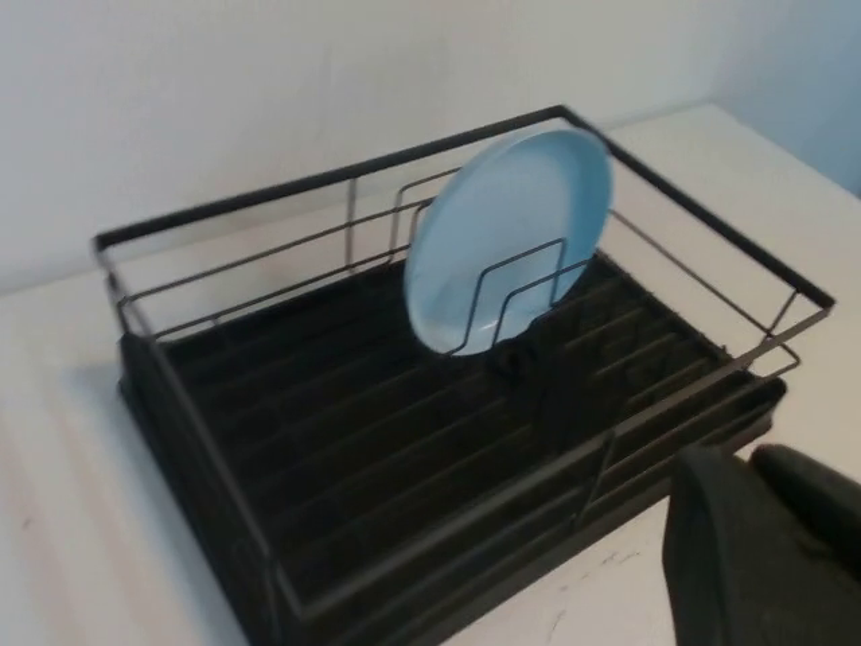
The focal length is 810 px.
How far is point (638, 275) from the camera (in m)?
0.74
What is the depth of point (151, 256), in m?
0.71
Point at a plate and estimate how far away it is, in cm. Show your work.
Position in the image: (505, 242)
Edges: (413, 331), (601, 142)
Span in the image = √((601 - 413)² + (331 - 142)²) = 267 px
True span ≈ 17.8 cm
Depth = focal length × true span / span in the image = 810 × 17.8 / 267 = 54.0 cm
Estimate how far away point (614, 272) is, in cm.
69.5
